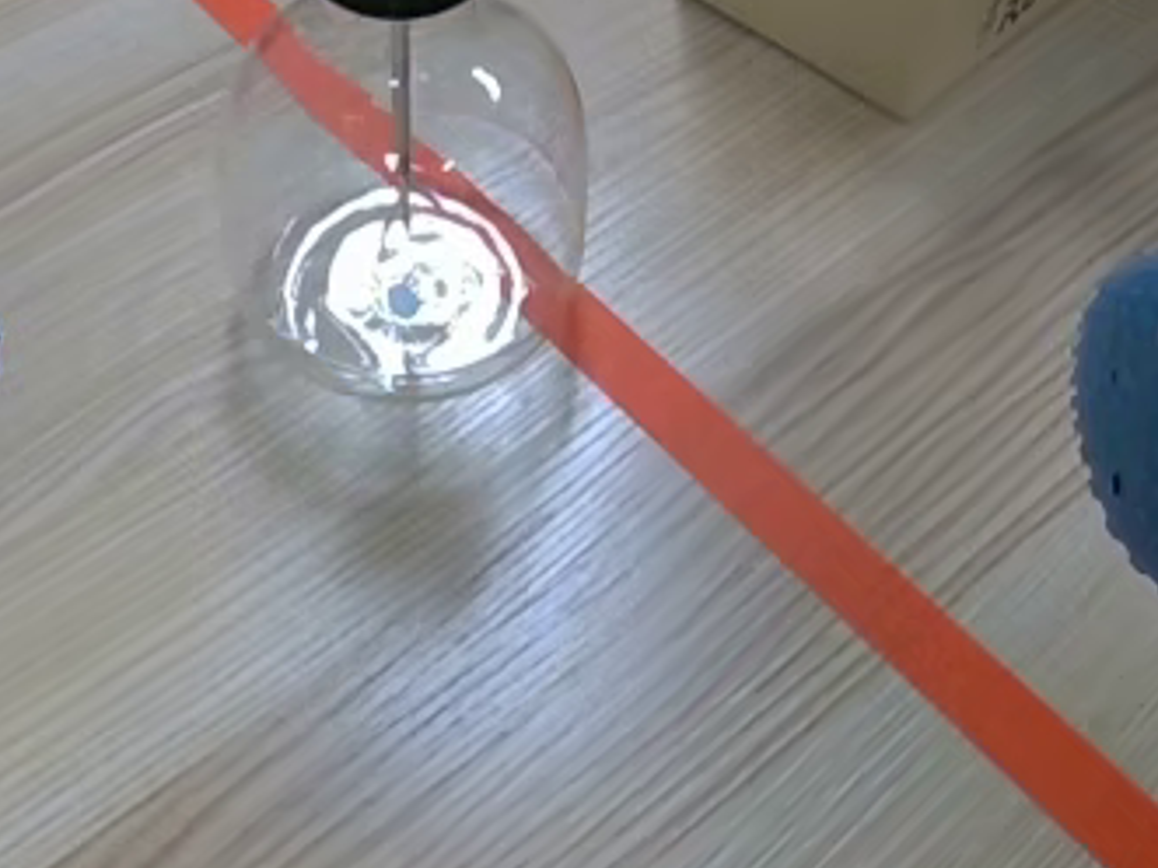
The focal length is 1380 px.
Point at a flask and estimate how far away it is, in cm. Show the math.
Location: (397, 190)
Edges: (239, 68), (568, 68)
Size in the image = 568 − 239 = 329 px
True size ≈ 7.8 cm
Distance from the camera = focal length × true size ÷ size in the image = 1380 × 7.8 ÷ 329 = 32.7 cm
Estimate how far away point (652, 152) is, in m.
0.412
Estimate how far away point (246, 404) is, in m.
0.360
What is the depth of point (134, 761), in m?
0.303
